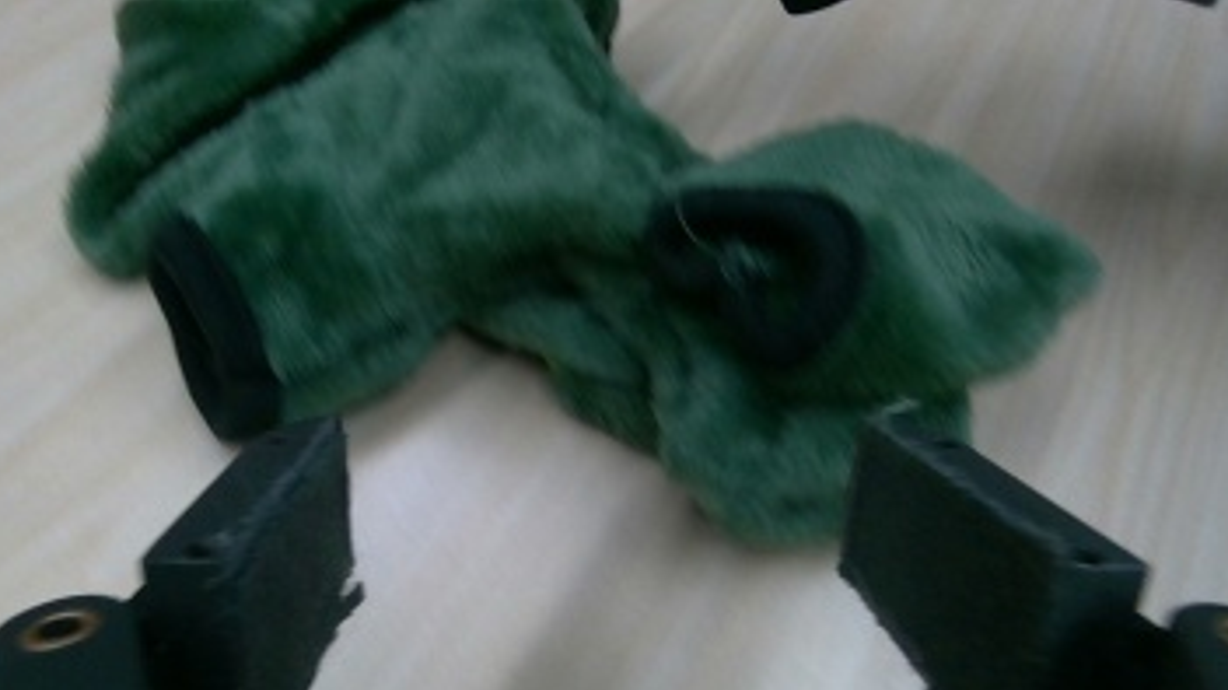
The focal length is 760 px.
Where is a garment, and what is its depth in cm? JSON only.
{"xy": [491, 190], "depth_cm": 16.7}
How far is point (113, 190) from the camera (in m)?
0.20
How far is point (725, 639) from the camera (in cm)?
16.0
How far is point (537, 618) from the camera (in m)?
0.16
